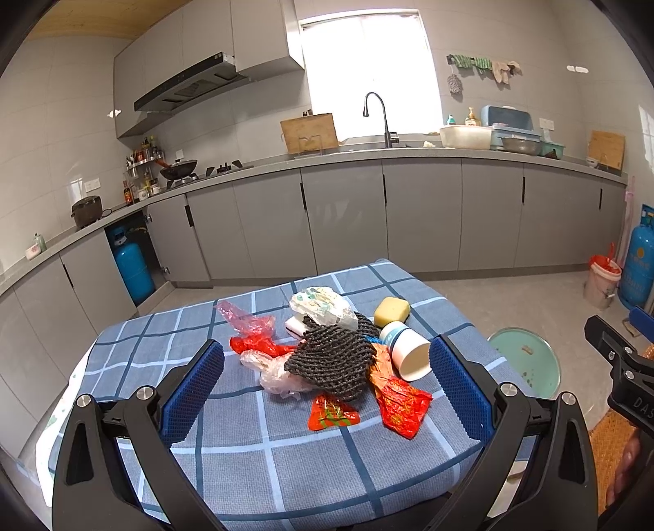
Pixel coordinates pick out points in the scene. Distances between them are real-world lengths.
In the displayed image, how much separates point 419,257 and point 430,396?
1.164 metres

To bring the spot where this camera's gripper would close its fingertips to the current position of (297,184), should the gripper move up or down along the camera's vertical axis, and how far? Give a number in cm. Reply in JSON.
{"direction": "up", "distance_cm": 48.2}

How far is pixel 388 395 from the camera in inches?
11.13

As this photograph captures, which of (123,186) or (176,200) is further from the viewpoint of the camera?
(123,186)

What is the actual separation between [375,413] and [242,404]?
0.198 metres

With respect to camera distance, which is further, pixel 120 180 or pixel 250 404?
pixel 120 180

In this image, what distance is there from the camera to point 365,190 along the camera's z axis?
1240mm

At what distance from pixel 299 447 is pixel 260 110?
6.603 ft

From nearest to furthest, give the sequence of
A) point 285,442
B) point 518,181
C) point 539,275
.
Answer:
point 285,442 < point 518,181 < point 539,275

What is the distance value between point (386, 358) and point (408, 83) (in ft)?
5.996

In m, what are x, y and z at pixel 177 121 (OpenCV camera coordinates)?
(-1.321, -1.326, 1.709)

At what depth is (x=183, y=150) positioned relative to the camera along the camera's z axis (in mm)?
1839

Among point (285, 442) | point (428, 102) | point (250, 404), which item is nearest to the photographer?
point (285, 442)

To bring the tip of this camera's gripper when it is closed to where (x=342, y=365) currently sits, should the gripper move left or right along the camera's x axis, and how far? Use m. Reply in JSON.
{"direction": "right", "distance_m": 0.025}

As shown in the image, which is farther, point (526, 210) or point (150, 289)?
point (150, 289)

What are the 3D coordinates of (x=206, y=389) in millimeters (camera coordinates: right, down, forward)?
(-49, 50, 88)

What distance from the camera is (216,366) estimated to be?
10.0 centimetres

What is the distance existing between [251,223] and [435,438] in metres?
1.416

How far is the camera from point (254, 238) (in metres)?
1.491

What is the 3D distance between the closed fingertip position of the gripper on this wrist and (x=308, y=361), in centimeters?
21.6

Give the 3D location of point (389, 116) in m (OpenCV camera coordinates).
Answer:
(0.461, -1.071, 1.508)

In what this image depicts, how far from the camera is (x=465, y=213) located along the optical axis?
117.9 cm

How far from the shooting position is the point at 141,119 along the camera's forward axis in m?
1.420

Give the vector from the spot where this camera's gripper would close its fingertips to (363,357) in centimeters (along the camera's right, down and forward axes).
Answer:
(5.1, 8.1, 18.3)

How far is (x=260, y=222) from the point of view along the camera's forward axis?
4.706 ft

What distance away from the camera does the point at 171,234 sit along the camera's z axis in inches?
62.79

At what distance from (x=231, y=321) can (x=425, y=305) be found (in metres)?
0.371
